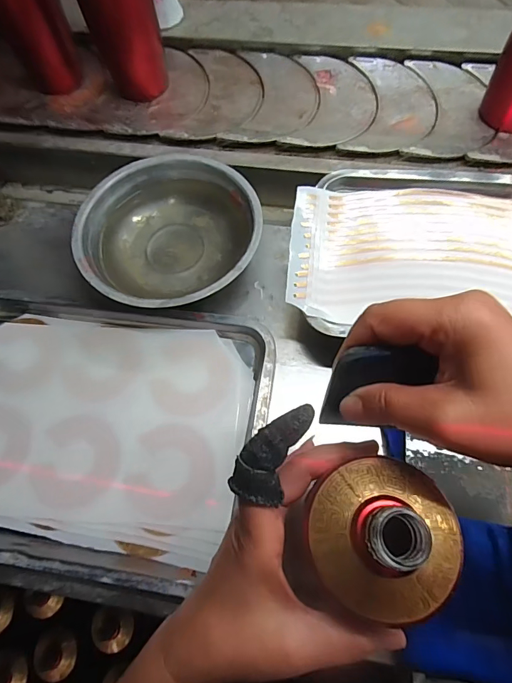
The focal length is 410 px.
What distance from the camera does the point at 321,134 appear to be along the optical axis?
517mm

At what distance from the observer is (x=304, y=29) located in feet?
1.91

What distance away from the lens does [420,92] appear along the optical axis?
0.54 m

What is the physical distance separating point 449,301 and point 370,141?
1.300 ft

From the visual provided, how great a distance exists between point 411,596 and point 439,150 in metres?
0.48

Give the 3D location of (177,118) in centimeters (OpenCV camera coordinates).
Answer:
(-10.4, -29.5, 54.0)

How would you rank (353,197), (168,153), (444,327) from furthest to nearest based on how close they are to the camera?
(168,153) → (353,197) → (444,327)

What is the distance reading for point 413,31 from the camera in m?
0.57

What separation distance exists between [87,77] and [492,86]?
547mm

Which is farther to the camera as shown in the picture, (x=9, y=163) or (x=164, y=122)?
(x=9, y=163)

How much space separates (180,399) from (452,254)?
1.024 feet

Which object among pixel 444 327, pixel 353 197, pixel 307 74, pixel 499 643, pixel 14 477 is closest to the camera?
pixel 444 327

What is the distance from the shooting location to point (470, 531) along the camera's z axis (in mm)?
331

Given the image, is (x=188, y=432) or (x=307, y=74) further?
(x=307, y=74)

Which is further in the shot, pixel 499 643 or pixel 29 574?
pixel 29 574

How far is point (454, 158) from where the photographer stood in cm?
49.1

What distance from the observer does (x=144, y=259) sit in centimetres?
47.8

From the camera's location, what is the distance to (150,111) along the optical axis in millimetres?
550

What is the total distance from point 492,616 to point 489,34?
0.68m

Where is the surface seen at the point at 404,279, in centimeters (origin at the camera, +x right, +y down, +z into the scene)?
(14.8, -6.1, 40.6)

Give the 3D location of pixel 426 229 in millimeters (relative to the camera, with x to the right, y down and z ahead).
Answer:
(178, -118, 426)

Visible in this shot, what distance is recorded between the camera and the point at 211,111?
0.54m

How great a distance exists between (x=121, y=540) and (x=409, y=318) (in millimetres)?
316
